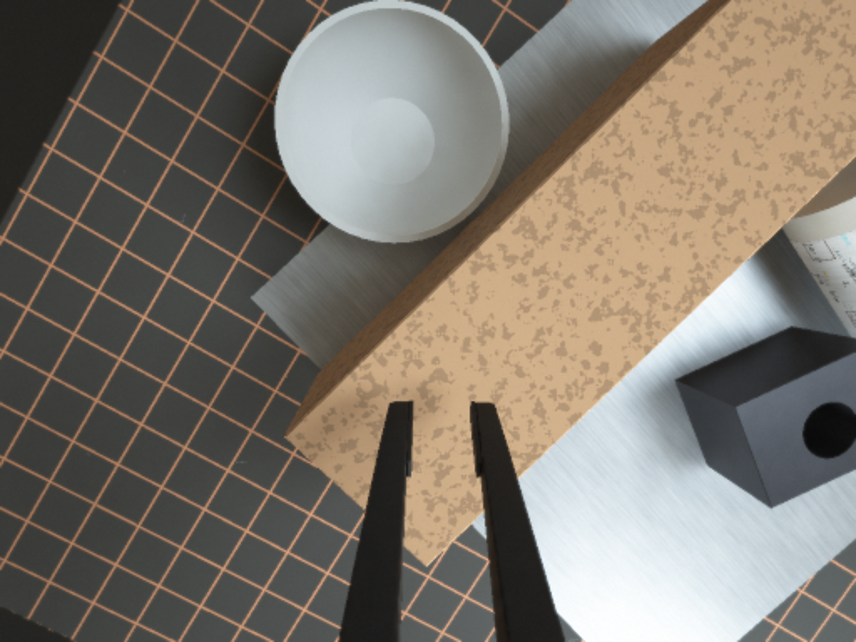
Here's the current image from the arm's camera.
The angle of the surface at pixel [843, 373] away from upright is 90°.
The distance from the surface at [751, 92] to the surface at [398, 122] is 161 mm.
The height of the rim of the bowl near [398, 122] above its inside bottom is 39 mm.
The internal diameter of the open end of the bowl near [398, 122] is 100 mm.
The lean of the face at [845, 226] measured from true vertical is 39°.
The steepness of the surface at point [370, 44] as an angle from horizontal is 55°.
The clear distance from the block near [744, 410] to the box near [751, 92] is 74 mm.
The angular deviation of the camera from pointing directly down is 9°.
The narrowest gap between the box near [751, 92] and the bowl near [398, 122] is 6 mm.
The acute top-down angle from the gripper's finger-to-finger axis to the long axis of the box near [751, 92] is 45°.
